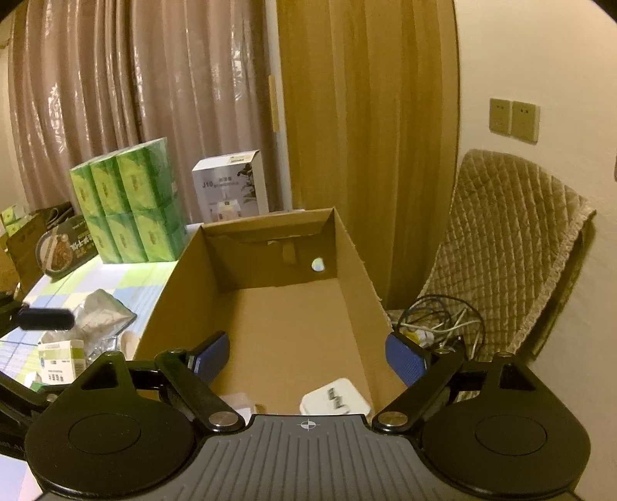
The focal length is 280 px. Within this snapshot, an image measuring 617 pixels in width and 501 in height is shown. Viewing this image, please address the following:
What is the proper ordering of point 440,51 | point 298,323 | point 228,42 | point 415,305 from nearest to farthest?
point 298,323 → point 440,51 → point 415,305 → point 228,42

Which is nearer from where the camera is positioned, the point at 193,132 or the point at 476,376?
the point at 476,376

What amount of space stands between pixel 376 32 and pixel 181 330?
30.49 inches

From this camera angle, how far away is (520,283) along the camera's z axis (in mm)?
473

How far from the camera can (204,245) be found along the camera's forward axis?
0.431 m

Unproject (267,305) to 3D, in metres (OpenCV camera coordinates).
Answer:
(-0.063, 0.061, 0.452)

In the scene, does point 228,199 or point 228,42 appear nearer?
point 228,199

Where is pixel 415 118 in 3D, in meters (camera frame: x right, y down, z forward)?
(0.298, -0.403, 0.676)

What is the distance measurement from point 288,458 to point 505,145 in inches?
29.82

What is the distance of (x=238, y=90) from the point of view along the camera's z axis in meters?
1.228

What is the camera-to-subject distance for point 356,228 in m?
0.830

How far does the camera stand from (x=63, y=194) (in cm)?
132.8

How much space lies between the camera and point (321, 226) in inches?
17.16

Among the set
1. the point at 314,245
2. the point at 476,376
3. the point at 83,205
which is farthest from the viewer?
the point at 83,205

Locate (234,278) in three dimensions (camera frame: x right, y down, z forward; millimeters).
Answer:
(-121, 20, 475)

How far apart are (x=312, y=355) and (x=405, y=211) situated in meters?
0.612

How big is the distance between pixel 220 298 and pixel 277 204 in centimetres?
112.9

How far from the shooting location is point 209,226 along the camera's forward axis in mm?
422

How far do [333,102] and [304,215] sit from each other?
0.397m

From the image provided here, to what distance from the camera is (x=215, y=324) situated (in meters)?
0.420

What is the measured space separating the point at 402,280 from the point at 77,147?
1.881 metres

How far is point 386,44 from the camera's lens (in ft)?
1.832

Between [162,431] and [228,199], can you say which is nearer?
[162,431]
